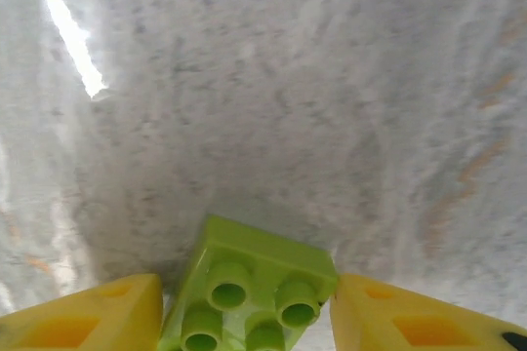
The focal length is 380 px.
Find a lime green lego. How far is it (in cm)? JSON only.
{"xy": [256, 286], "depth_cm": 8.3}
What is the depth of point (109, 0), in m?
0.066
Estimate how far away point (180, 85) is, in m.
0.073
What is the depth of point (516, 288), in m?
0.101
